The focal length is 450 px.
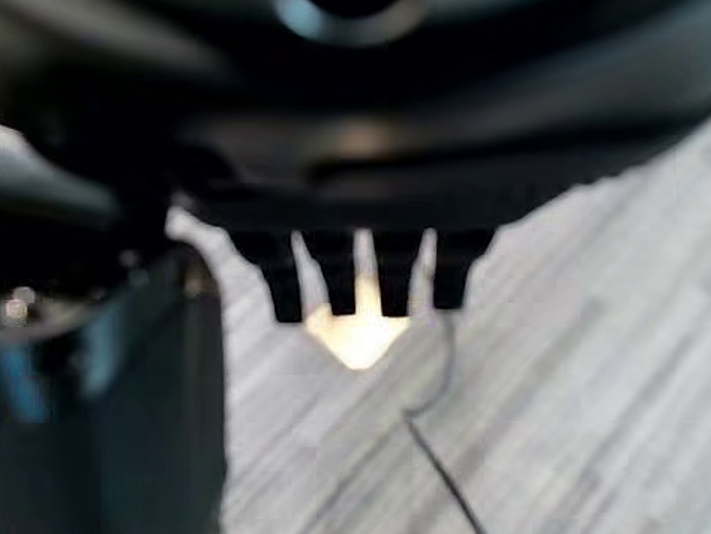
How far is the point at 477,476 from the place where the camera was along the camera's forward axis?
574 millimetres

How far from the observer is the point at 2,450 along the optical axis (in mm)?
65

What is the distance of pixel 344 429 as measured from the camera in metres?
0.621

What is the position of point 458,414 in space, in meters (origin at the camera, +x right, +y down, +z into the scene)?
(0.145, 0.208, 0.612)

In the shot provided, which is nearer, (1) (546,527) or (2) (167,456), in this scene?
(2) (167,456)

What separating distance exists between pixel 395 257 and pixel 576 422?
1.960 ft

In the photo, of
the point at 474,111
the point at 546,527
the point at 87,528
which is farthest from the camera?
the point at 546,527

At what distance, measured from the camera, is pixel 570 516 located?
21.39 inches

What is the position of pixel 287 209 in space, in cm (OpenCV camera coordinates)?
(-1.0, -0.8, 6.7)

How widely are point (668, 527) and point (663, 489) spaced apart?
4.6 centimetres

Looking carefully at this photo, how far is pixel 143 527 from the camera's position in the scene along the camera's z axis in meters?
0.087

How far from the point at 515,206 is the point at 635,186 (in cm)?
80.3

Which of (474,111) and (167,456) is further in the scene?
(167,456)

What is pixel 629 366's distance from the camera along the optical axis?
0.619 m

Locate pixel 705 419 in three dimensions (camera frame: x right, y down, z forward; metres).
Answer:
(0.488, 0.211, 0.580)

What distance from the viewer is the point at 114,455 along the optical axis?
73 mm

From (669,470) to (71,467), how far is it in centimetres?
71.8

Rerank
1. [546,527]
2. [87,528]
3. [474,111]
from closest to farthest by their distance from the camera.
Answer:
[474,111] < [87,528] < [546,527]

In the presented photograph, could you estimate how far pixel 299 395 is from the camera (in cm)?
65.1

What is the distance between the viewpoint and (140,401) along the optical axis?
0.073 metres

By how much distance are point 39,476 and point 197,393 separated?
25 millimetres

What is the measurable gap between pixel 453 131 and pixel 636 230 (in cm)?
78.2

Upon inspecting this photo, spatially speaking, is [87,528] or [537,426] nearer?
[87,528]
